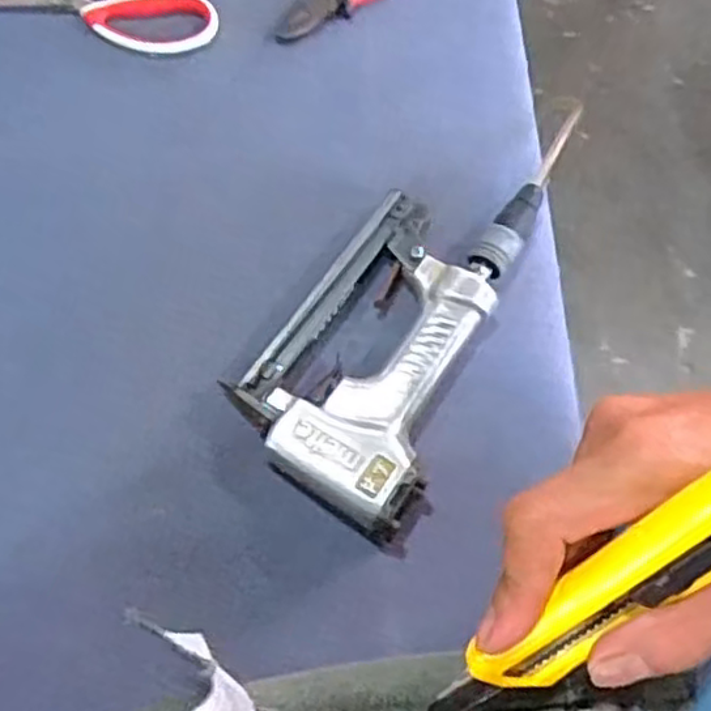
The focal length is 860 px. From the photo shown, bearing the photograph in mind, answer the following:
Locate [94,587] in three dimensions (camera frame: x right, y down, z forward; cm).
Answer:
(-15.3, 13.6, 50.2)

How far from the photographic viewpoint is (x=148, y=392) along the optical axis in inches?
21.27

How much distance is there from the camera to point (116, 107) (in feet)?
1.96

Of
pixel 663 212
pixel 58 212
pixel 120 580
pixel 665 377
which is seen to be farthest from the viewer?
pixel 663 212

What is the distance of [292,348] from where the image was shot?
536mm

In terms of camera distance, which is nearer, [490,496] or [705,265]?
[490,496]

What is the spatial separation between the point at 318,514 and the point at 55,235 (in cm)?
25.5

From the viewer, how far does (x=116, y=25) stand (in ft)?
2.01

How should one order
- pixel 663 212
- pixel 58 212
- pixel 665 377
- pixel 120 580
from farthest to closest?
pixel 663 212 → pixel 665 377 → pixel 58 212 → pixel 120 580

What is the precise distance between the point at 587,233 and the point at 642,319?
0.578ft

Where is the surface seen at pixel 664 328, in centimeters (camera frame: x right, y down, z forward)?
(50.6, -4.4, 140.6)

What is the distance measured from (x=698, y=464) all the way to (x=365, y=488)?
25.4 centimetres

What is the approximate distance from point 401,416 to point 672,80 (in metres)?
1.31

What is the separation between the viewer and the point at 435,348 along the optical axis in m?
0.53

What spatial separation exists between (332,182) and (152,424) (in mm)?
207

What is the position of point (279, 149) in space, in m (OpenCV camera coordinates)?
(-0.054, -0.145, 0.604)

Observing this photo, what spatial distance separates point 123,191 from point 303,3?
19.5 centimetres

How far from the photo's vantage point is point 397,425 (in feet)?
1.66

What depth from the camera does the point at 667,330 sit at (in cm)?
140.6

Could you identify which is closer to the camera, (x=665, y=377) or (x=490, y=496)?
(x=490, y=496)

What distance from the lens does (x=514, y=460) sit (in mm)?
555

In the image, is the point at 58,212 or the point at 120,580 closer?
the point at 120,580

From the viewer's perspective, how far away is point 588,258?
4.754 feet
